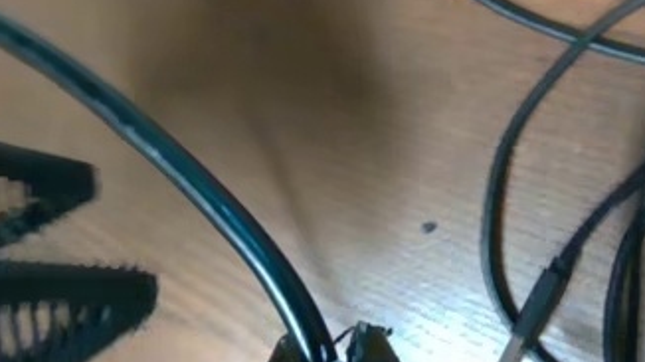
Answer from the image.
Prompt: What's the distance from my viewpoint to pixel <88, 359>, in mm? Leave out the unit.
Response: 190

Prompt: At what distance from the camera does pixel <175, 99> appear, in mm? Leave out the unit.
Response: 336

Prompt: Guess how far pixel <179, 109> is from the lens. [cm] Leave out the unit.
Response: 33.4

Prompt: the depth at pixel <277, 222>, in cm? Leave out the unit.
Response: 30.2

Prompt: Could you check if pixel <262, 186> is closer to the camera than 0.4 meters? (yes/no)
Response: Yes

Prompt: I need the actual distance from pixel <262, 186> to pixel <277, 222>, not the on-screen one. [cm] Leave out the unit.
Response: 1.9

